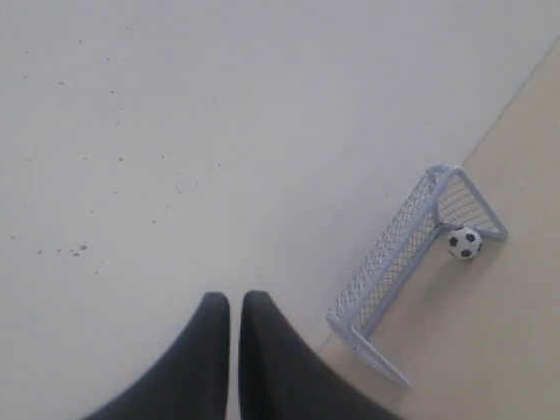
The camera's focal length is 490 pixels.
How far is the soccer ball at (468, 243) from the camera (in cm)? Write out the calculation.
Real span ≈ 3.9 cm
Edges: (447, 243), (482, 243)
Span in pixels = 482 - 447 = 35 px
Distance = focal length * real span / span in pixels = 490 * 3.9 / 35 = 54.6 cm
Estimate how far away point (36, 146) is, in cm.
45.3
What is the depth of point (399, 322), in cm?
57.6
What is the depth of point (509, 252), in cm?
53.2
